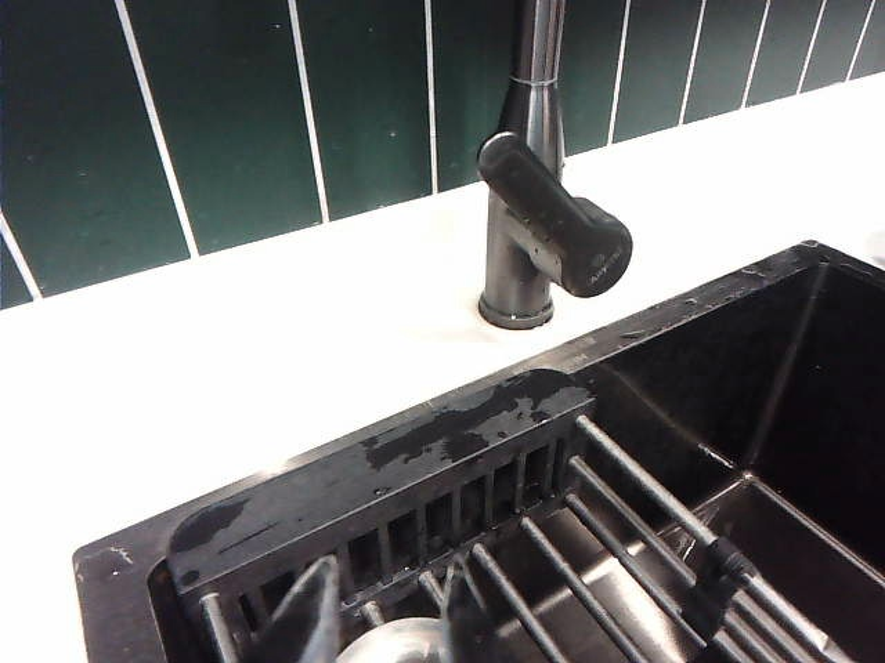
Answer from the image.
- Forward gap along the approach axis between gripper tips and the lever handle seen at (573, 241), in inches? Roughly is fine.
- 8 inches.
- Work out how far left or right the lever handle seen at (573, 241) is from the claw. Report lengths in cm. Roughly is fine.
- 6 centimeters right.
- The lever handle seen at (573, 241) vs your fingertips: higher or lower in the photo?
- Higher.
